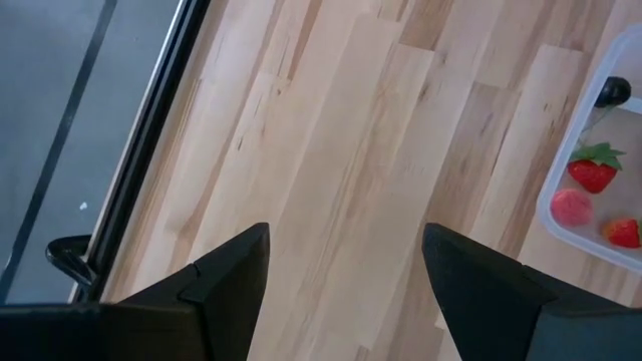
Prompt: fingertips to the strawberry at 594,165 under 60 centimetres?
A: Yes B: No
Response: A

